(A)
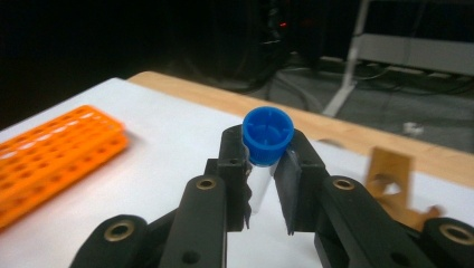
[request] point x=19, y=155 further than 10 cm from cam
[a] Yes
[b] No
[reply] [a]
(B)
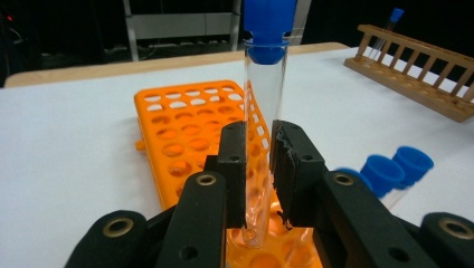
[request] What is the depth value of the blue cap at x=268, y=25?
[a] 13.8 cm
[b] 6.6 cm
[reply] [b]
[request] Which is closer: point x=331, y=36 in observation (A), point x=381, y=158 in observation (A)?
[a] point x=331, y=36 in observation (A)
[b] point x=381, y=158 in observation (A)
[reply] [b]
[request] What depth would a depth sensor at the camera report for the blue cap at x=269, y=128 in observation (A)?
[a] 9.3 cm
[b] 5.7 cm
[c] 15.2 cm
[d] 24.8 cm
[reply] [a]
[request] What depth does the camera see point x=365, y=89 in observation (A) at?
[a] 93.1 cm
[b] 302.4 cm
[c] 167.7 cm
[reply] [c]
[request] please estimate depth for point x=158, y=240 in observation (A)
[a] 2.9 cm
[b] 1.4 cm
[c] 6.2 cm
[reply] [c]
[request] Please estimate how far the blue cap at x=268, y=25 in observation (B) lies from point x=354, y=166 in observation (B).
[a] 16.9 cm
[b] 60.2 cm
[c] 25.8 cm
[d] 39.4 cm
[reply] [c]
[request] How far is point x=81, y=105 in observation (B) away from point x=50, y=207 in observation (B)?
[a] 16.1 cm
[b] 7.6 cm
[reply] [a]
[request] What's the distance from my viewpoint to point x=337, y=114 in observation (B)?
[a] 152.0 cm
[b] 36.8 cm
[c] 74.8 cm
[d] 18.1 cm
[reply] [b]
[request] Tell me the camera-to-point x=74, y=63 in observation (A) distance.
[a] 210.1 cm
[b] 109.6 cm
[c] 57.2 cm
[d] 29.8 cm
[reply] [b]
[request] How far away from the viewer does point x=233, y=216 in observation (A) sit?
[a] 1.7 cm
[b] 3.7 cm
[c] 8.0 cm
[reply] [c]
